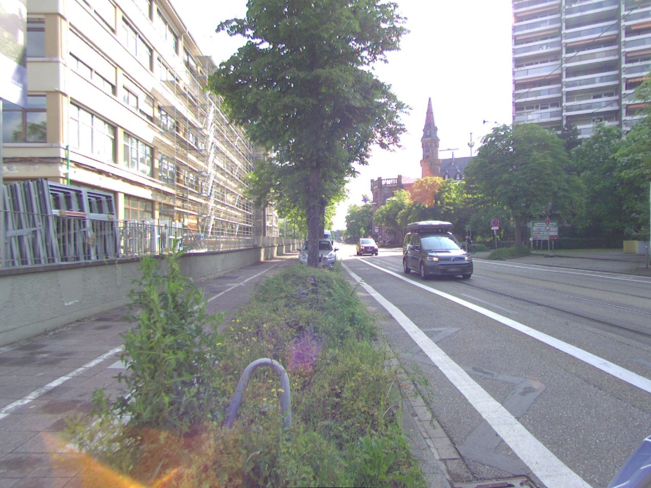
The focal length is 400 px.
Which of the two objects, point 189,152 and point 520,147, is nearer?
point 520,147

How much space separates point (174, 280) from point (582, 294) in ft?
35.7

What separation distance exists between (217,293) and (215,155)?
41.2 metres

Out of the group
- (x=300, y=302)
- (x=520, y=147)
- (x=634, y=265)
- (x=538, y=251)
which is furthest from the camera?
(x=538, y=251)

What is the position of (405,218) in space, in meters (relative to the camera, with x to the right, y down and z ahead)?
(14.02, -4.22, 70.08)

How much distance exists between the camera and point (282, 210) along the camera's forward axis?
29.1 m

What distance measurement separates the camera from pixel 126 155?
2957 centimetres

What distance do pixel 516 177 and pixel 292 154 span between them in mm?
23854

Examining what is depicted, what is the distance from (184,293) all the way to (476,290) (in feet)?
26.8

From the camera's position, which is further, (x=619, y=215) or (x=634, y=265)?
(x=619, y=215)

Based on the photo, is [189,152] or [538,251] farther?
[189,152]

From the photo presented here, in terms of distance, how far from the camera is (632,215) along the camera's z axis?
3630cm

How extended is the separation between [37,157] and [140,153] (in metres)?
12.4

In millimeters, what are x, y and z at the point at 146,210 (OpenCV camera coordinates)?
(-14222, -2600, 32393)

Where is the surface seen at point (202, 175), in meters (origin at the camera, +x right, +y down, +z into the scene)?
(-13.90, -7.46, 45.64)

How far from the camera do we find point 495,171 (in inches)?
1263

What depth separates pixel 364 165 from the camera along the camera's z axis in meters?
22.9

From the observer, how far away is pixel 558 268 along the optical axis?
1970cm

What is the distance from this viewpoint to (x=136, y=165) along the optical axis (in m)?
29.8

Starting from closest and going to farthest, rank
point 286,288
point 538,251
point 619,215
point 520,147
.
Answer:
point 286,288, point 520,147, point 538,251, point 619,215

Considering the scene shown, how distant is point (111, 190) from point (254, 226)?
47189mm

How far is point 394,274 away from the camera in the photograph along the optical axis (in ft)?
58.8

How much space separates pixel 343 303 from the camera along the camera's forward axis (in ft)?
22.1
